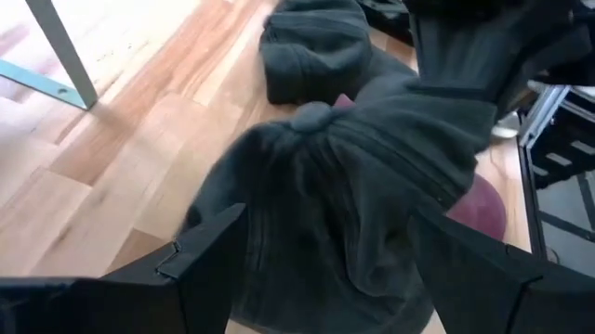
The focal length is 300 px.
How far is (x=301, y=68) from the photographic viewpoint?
0.317m

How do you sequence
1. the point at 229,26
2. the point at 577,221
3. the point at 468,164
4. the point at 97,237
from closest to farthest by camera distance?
1. the point at 468,164
2. the point at 97,237
3. the point at 229,26
4. the point at 577,221

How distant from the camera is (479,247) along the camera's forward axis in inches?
2.79

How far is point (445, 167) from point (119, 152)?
0.866 ft

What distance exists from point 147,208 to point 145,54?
177 millimetres

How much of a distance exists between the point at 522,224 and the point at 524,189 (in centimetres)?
5.7

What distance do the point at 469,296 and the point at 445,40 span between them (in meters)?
0.113

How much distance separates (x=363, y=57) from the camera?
1.124 ft

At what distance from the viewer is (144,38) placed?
333mm

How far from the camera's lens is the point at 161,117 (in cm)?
29.6

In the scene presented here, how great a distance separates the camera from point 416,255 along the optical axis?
0.315 feet

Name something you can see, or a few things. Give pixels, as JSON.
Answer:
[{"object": "crown", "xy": [316, 117]}]

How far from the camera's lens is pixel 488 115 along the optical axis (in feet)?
0.413

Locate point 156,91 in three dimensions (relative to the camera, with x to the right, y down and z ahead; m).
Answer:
(-0.147, -0.080, 0.307)

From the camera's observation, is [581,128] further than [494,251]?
Yes

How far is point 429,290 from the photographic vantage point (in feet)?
0.293

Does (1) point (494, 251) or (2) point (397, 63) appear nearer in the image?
(1) point (494, 251)

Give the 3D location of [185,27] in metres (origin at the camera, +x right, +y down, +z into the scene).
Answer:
(-0.137, -0.171, 0.358)
